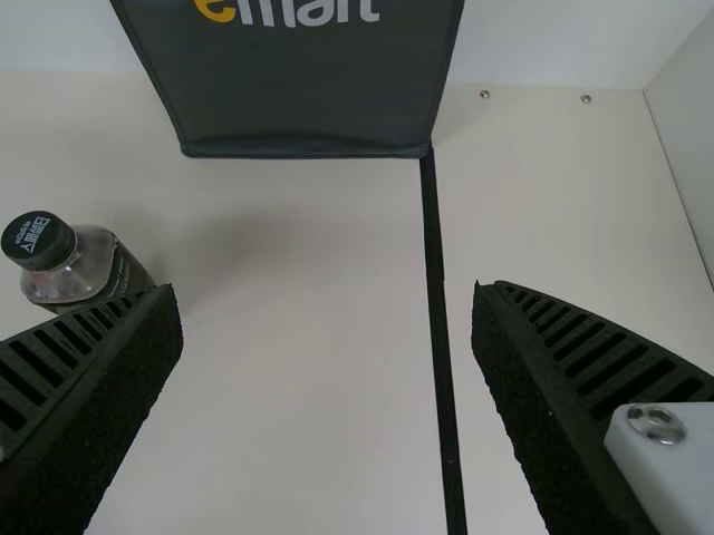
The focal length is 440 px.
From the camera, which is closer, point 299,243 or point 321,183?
point 299,243

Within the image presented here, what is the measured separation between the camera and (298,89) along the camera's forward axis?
42.9 cm

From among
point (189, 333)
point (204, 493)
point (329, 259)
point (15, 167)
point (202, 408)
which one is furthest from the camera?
point (15, 167)

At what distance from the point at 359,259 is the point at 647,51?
1.508ft

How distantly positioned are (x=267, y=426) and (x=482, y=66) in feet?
1.68

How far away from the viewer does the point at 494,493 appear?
15.22 inches

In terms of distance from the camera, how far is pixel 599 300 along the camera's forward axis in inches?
18.48

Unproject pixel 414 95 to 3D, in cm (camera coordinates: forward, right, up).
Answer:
(44.8, 5.8, 17.6)

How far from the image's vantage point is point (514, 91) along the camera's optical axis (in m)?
0.59

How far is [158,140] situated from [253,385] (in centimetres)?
32.5

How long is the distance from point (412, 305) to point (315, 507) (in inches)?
8.20

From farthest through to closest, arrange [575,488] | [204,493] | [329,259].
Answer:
[329,259], [204,493], [575,488]

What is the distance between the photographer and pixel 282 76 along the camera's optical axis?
413 mm

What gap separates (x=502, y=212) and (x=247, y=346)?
322 millimetres

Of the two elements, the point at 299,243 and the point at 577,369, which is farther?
the point at 299,243

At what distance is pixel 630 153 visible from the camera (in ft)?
1.83

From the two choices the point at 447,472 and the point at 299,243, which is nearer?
the point at 447,472

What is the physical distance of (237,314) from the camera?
1.460 feet

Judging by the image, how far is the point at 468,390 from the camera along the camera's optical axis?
423 millimetres

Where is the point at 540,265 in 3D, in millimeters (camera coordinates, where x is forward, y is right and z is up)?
(483, 202, 1)

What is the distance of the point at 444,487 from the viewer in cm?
38.6

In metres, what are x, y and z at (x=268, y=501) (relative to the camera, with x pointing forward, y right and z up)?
(0.376, -0.077, -0.202)

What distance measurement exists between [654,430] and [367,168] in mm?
489
